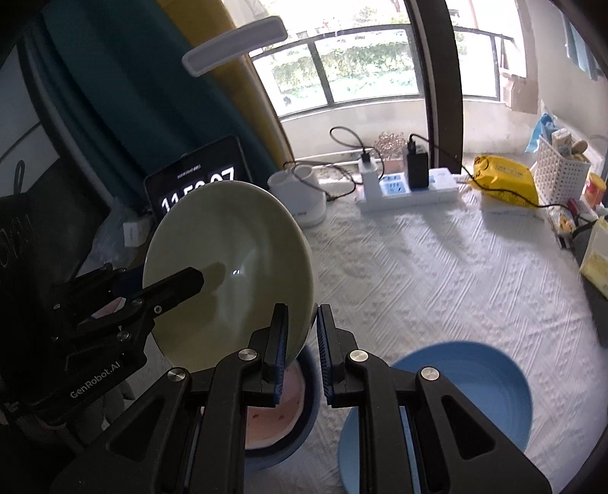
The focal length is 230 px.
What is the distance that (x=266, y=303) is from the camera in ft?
0.470

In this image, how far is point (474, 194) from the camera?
12.62 inches

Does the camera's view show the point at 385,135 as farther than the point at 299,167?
Yes

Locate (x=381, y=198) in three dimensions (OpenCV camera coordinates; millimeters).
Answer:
(135, -83, 366)

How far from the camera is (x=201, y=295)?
158 mm

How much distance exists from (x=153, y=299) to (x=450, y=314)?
0.953 ft

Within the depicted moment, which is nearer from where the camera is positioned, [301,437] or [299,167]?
[301,437]

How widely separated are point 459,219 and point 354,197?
19.8cm

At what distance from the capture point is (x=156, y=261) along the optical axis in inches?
5.55

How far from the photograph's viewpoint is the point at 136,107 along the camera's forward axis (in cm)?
33.3

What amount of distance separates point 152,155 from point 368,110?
1656 millimetres

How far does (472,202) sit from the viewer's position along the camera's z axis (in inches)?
12.59

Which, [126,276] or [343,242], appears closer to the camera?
[126,276]

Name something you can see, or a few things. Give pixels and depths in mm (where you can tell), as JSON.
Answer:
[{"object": "white power strip", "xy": [406, 189], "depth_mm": 360}, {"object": "yellow packet", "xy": [505, 176]}, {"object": "white perforated basket", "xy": [562, 167]}, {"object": "light blue plate", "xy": [474, 380], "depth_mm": 158}, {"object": "table", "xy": [436, 266], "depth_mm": 278}]

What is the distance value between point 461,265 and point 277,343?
0.948 ft

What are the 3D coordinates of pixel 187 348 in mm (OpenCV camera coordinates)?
(-76, 67, 134)

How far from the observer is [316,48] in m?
1.268

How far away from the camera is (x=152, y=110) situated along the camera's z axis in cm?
35.3
